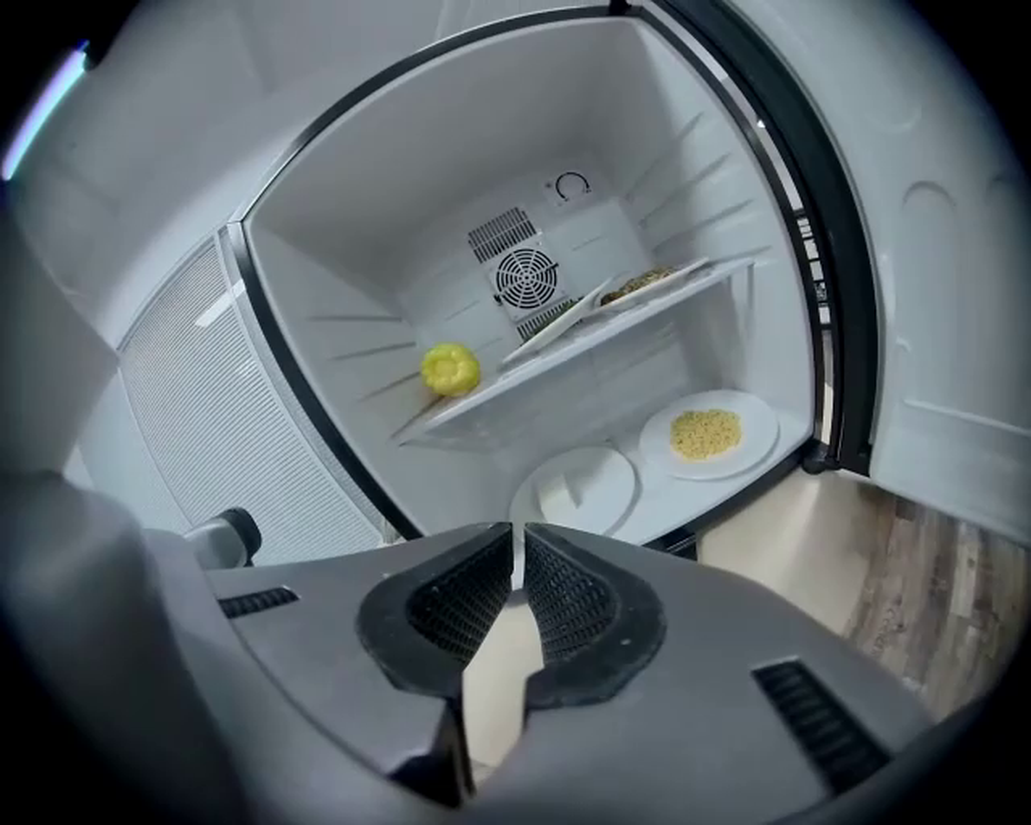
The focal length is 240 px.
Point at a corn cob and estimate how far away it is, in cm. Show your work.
Location: (453, 369)
Opposite edges: (421, 369), (479, 369)
Apparent size = 479 − 421 = 58 px
Actual size ≈ 4.9 cm
Distance = focal length × actual size ÷ apparent size = 240 × 4.9 ÷ 58 = 20.3 cm
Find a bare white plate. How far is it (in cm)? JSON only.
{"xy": [583, 487], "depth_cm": 27.3}
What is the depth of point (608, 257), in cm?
29.0
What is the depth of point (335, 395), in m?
0.16
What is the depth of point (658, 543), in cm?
19.3
